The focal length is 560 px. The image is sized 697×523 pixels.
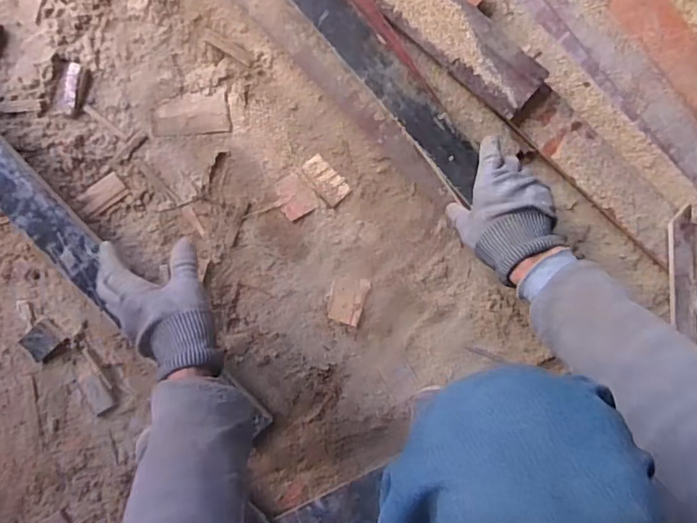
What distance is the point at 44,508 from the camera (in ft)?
2.386

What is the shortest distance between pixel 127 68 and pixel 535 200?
1.672 ft

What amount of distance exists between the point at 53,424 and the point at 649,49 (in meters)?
0.877

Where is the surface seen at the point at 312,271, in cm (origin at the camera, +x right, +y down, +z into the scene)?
(-4.6, 1.3, 71.8)

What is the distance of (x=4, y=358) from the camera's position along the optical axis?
2.386 feet

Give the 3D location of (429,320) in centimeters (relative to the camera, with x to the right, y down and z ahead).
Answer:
(10.4, 7.6, 71.5)

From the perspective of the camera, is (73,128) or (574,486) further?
(73,128)

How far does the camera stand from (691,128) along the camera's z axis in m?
0.675

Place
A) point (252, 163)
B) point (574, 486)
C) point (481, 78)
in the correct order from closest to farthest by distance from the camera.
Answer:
point (574, 486) < point (481, 78) < point (252, 163)

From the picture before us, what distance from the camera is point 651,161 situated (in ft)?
2.222

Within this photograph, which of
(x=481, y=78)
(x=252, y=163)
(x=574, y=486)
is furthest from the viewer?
(x=252, y=163)

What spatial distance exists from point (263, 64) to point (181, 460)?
1.534 feet

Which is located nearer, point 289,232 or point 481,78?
point 481,78

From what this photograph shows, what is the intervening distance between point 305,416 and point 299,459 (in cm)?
6.2

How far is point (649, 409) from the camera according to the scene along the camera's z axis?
0.421 metres

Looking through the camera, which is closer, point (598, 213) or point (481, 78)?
point (481, 78)

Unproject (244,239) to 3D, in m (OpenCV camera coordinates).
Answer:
(-0.133, -0.028, 0.714)

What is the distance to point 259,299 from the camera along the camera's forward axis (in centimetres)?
72.4

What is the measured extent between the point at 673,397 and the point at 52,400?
0.707 metres

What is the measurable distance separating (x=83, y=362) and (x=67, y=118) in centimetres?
31.2

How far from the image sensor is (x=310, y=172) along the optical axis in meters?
0.695

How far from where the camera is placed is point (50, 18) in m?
0.679

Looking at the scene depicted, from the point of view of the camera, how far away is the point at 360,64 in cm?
60.5
